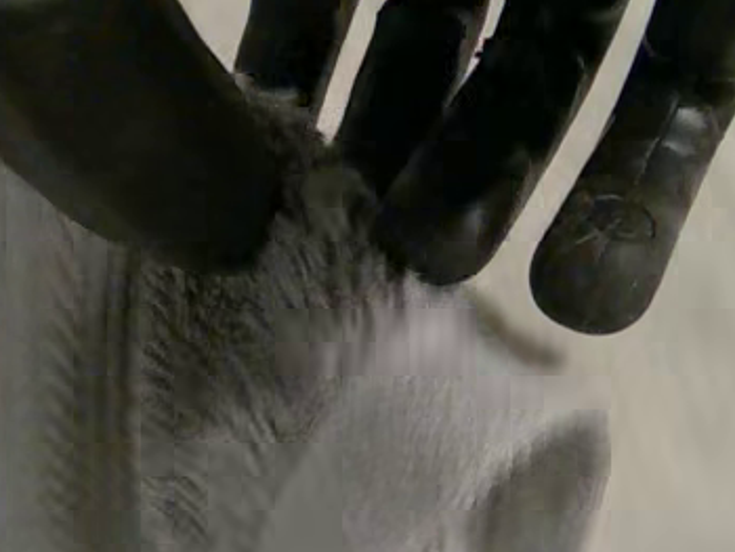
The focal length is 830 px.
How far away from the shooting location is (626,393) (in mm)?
539

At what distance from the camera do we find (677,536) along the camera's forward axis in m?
0.536

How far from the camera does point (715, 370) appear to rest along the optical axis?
0.521 meters

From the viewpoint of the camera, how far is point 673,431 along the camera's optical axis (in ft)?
1.745

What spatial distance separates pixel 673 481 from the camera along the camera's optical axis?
53.4 centimetres

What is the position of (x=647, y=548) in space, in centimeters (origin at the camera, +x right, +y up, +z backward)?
(18.5, -18.1, -54.1)

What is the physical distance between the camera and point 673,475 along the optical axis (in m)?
0.534

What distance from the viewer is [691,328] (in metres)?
0.524

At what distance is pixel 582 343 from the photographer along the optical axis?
54.5 centimetres

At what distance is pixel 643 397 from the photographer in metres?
0.536
